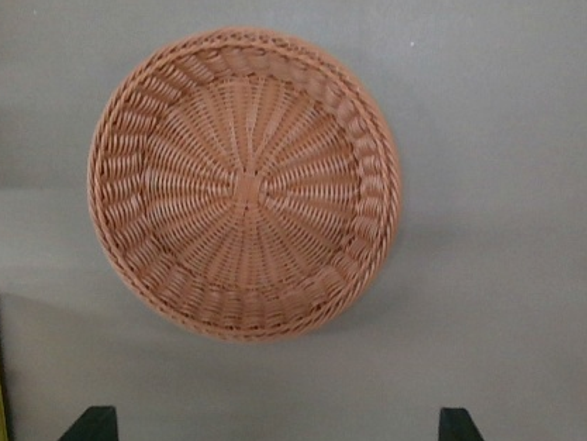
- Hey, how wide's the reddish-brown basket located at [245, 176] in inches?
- 11.4 inches.
